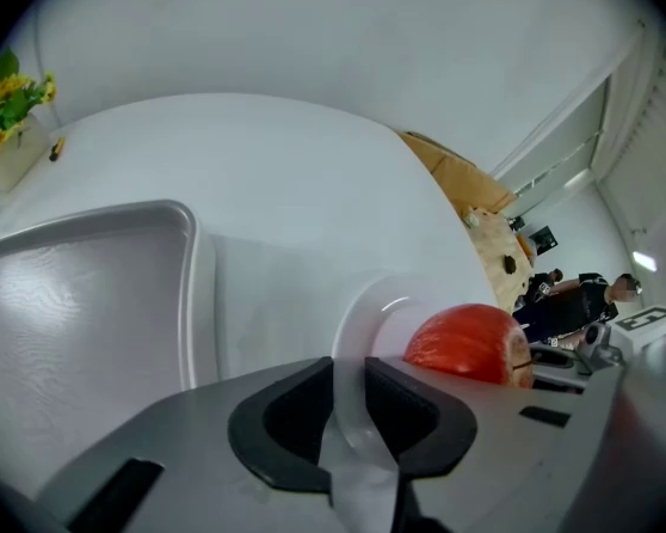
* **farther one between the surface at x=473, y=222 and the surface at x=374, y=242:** the surface at x=473, y=222
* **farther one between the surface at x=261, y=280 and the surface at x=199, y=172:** the surface at x=199, y=172
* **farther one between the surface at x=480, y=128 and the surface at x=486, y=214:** the surface at x=486, y=214
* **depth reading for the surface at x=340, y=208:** 6.6in
